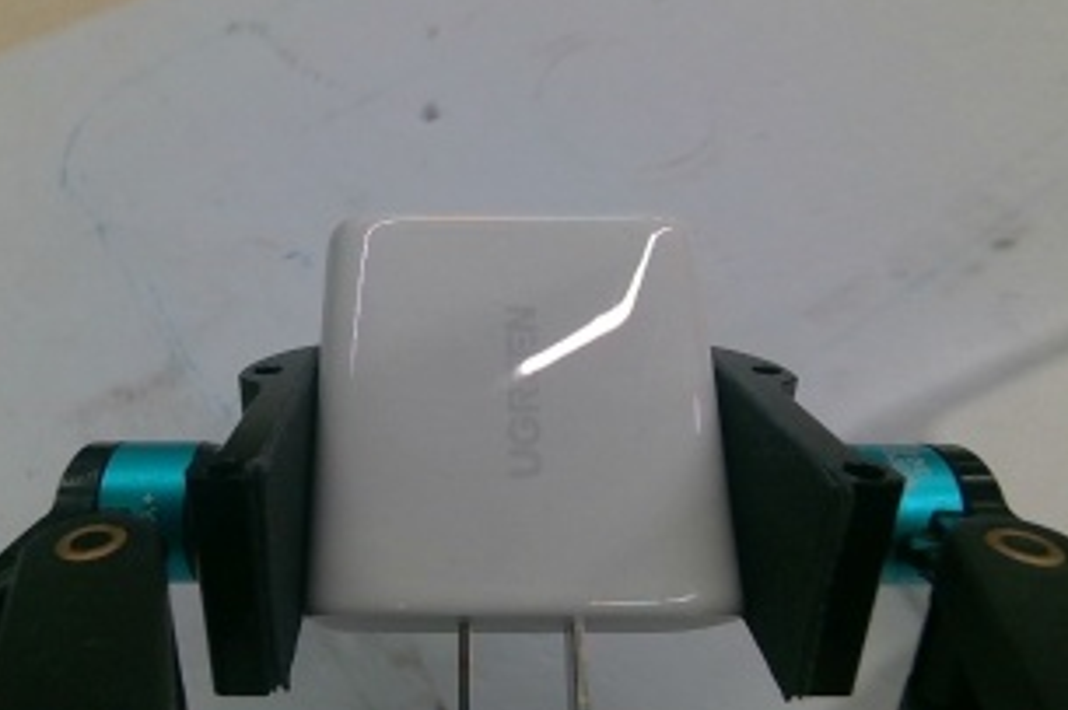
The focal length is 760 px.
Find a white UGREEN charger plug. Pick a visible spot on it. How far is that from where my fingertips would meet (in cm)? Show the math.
Where the fingertips would meet: at (506, 449), depth ≈ 11.4 cm
White UGREEN charger plug: at (519, 505), depth ≈ 9.3 cm
Ahead = object depth − fingertip depth = 9.3 − 11.4 = -2.1 cm
Right of the fingertips ≈ 0.0 cm
Down from the fingertips ≈ 0.6 cm
Total distance = √(ahead² + right² + down²) = √((-2.1)² + 0.0² + 0.6²) = 2.2 cm
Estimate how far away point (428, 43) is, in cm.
25.3
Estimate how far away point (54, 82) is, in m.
0.248
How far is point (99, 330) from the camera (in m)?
0.200
